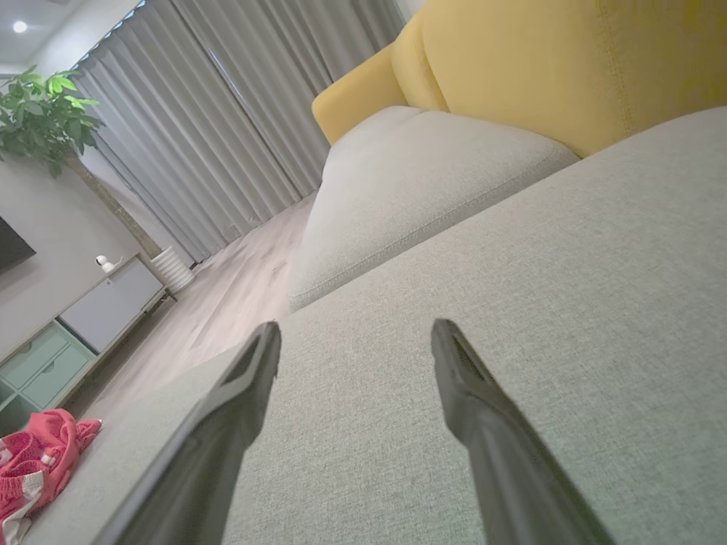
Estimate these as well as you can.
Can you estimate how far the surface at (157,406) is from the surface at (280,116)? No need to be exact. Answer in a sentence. The direct distance between the surface at (280,116) and the surface at (157,406) works out to 354 centimetres.
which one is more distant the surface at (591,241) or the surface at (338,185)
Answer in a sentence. Of the surface at (591,241) and the surface at (338,185), the camera is farther from the surface at (338,185).
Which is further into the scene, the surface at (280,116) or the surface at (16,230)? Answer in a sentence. Given the surface at (280,116) and the surface at (16,230), the farther one from the lens is the surface at (280,116).
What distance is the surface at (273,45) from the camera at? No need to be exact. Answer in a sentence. From the lens, the surface at (273,45) is about 332 centimetres away.
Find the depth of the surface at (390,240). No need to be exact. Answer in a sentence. From the lens, the surface at (390,240) is about 62 centimetres away.
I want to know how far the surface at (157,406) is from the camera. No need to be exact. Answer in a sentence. Seen from the camera, the surface at (157,406) lies at a depth of 47 centimetres.
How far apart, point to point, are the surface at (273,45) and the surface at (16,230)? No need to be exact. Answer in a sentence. The actual distance between the surface at (273,45) and the surface at (16,230) is close to 248 centimetres.
